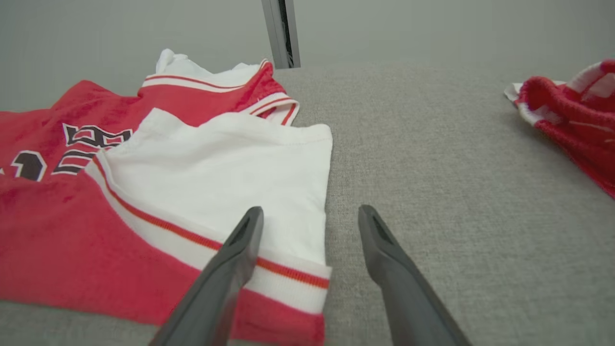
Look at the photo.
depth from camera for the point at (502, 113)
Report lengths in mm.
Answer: Approximately 188 mm.
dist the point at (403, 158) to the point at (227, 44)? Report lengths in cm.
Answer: Approximately 58.7 cm.
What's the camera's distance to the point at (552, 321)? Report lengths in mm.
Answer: Approximately 91 mm.
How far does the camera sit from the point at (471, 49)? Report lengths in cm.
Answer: Approximately 55.3 cm.
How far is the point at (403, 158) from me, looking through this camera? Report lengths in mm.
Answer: Approximately 157 mm.
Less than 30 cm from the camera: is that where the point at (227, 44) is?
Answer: No.
